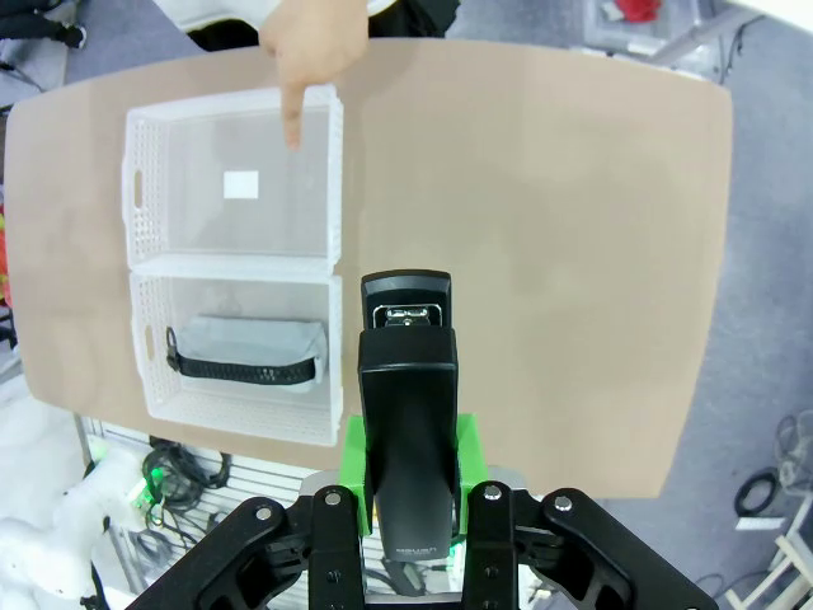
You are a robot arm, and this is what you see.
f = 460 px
Question: distance from camera to the black stapler? Report lengths in centimetres. No need to be exact. Just the number.
Answer: 11

Question: Would a 4 cm slot accommodate the black stapler widthwise? Answer yes or no.
Answer: yes

